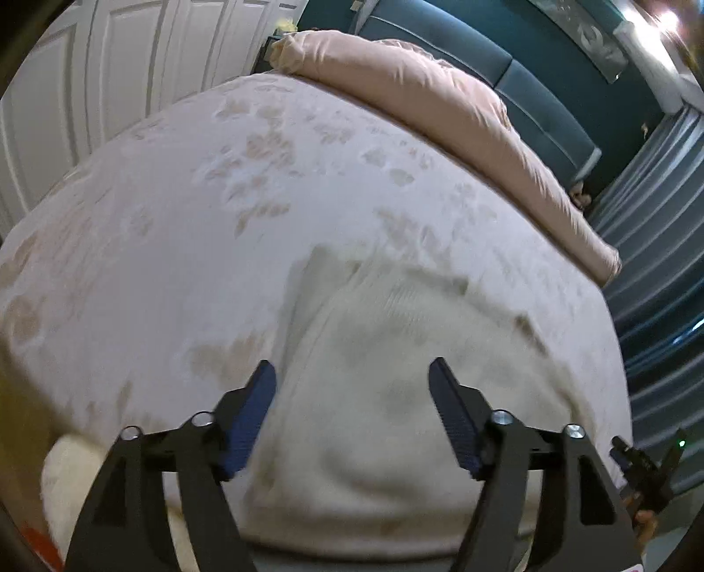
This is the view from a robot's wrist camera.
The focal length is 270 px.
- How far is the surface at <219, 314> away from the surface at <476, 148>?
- approx. 83.1 centimeters
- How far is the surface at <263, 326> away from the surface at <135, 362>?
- approx. 11.7 centimeters
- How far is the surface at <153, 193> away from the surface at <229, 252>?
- approx. 12.9 centimeters
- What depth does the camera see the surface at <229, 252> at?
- approx. 24.1 centimeters
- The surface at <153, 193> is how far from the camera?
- approx. 23.1 centimeters
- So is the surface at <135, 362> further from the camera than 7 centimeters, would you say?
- yes
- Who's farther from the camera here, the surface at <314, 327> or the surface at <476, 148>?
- the surface at <476, 148>
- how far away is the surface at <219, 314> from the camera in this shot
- approx. 20.8 centimeters
